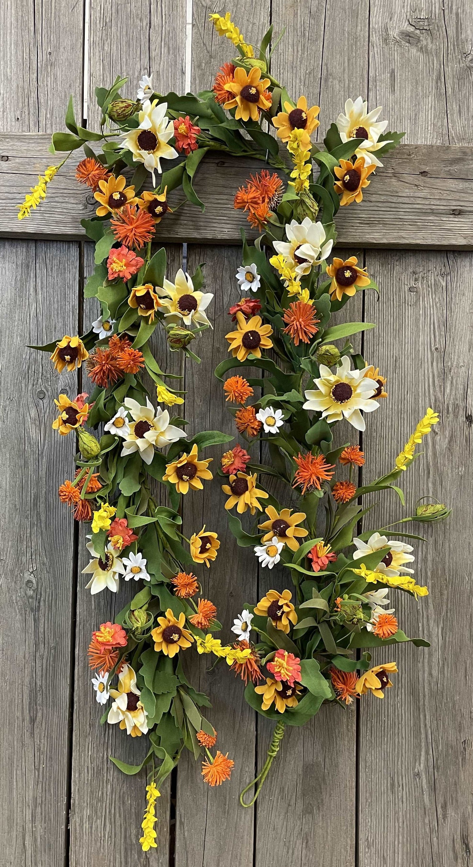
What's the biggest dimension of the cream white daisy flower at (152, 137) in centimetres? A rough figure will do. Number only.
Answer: 9
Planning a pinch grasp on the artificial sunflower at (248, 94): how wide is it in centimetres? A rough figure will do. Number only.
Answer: 6
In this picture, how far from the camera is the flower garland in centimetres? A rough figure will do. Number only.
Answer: 82
